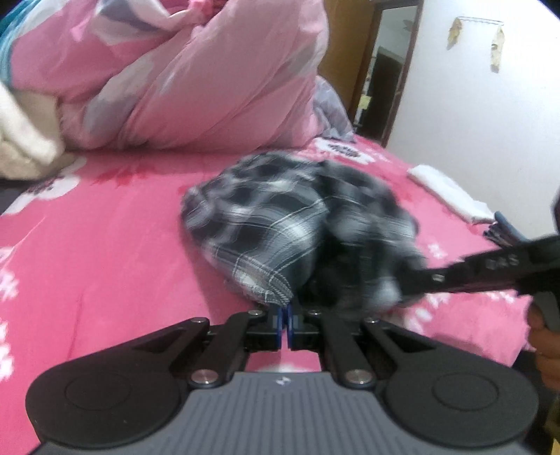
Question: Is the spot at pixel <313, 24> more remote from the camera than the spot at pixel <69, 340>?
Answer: yep

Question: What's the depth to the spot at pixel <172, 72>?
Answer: 337 mm

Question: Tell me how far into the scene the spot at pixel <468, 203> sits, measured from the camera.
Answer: 628 mm

